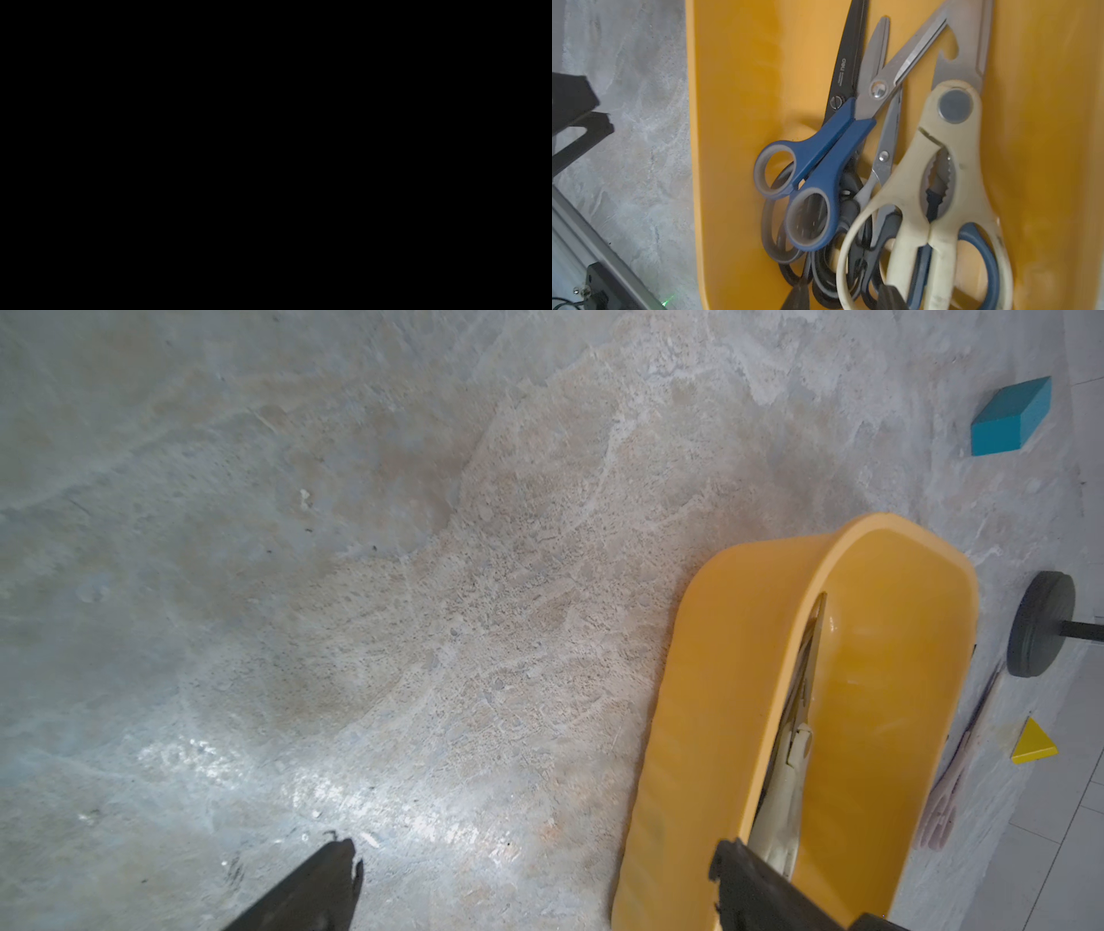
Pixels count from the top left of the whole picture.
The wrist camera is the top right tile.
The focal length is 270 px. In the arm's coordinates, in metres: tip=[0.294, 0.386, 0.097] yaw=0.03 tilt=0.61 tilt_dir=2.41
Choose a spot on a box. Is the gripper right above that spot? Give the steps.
Box: pixel (741, 18)
Going straight down, the gripper lands at: (885, 245)
Offset right in the picture ~ -0.085 m
Offset up in the picture ~ 0.113 m
Picture right, in the arm's axes = (cos(yaw), sin(yaw)) = (cos(0.03), sin(0.03)) = (1.000, 0.030)
Picture up, in the arm's axes = (-sin(yaw), cos(yaw)) = (-0.030, 1.000)
Move = offset right * picture right + offset up * picture up = -0.085 * (1.000, 0.030) + 0.113 * (-0.030, 1.000) = (-0.088, 0.110) m
Target = tip + move = (0.294, 0.386) + (-0.088, 0.110) = (0.206, 0.496) m
Length of the move = sqrt((-0.088)**2 + 0.110**2) = 0.141 m
Lined up (within 0.02 m)? 0.141 >= 0.02, so no
